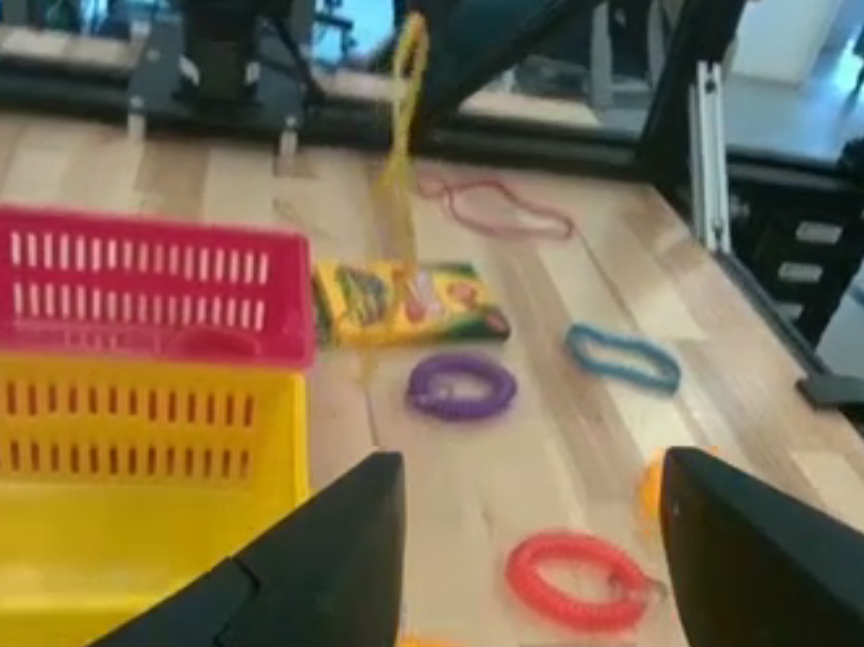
<question>the yellow basket @ (1, 491) relative to the jaws, all three axes please
Report lengths in mm.</question>
<answer>left by 187, down by 107, forward by 182</answer>
<question>What is the depth value of the red basket @ (40, 280) (mm)? Number only.</question>
<answer>397</answer>
<question>How far do the fingertips need to slide left or right to match up with the red basket @ (40, 280) (mm)?</question>
<answer>left by 213</answer>
